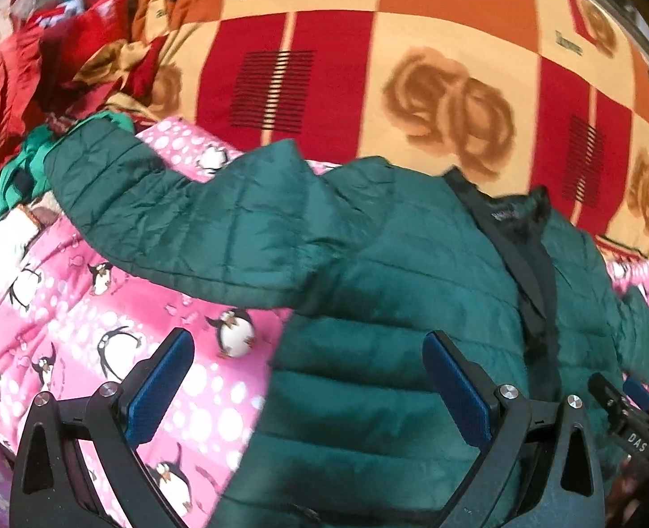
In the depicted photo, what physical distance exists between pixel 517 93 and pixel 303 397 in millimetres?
454

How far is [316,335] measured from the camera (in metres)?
0.19

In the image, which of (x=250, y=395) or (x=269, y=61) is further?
(x=269, y=61)

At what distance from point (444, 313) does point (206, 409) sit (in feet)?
0.65

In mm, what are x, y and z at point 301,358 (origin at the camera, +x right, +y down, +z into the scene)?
(-15, 64, 178)

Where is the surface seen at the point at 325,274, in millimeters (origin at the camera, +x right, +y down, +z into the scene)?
(1, 8, 200)

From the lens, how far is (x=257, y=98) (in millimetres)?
348

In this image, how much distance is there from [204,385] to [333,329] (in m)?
0.11

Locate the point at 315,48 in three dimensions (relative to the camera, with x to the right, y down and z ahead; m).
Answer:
(-0.008, -0.314, 0.314)

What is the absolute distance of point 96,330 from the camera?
0.19 meters

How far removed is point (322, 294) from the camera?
0.650ft

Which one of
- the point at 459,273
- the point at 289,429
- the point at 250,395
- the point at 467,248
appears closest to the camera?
the point at 289,429

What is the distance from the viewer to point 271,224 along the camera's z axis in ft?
0.66

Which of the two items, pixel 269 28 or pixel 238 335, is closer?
pixel 238 335

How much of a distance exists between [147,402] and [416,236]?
0.25 m

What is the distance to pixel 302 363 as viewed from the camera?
176 millimetres

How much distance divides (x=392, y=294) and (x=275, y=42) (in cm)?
39.9

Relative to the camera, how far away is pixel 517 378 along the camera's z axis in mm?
176

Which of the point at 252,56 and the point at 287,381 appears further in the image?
the point at 252,56

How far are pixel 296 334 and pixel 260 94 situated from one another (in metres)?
0.35

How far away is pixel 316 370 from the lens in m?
0.17

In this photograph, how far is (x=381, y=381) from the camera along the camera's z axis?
17.2 centimetres

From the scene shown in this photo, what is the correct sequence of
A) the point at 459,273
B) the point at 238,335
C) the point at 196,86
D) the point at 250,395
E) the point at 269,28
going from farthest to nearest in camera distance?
the point at 196,86 > the point at 269,28 > the point at 459,273 > the point at 238,335 > the point at 250,395
